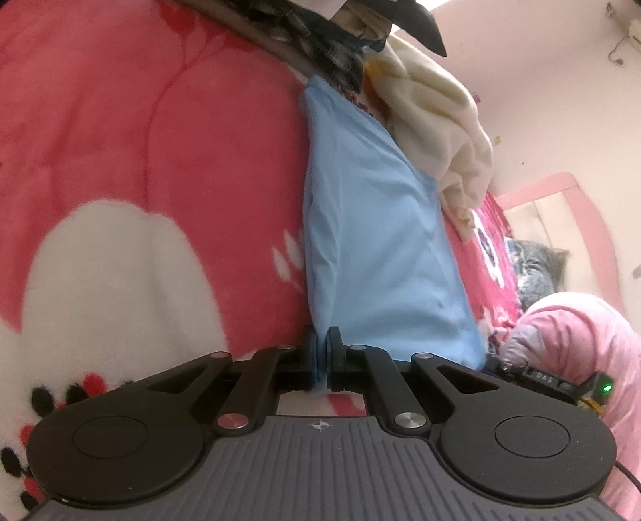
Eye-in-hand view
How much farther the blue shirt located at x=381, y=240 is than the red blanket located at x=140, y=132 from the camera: 9.9cm.
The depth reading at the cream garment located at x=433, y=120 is 38.5cm.
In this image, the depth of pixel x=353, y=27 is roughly 24.4cm.
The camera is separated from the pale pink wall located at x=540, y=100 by 128.5cm.
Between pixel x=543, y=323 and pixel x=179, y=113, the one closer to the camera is pixel x=179, y=113.
